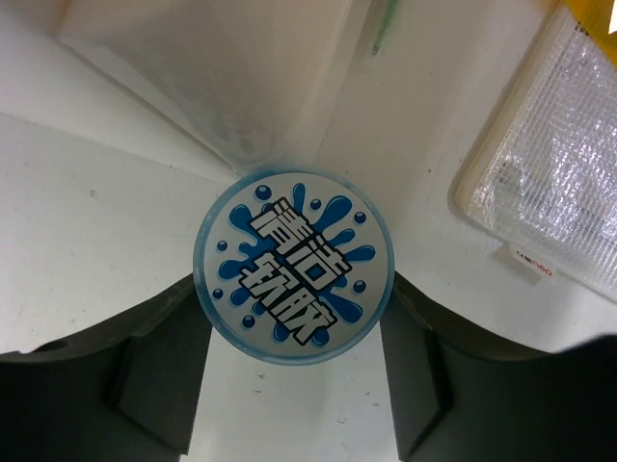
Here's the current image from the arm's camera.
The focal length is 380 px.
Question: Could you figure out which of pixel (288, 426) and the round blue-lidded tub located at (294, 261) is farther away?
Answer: Pixel (288, 426).

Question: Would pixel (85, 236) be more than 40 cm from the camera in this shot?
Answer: No.

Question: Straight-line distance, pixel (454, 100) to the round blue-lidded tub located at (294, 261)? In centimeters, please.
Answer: 11.6 cm.

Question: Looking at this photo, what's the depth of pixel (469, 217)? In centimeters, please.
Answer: 17.4 cm.

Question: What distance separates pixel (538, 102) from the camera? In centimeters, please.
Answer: 17.1 cm.

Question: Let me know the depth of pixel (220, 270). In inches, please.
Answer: 4.6 in.

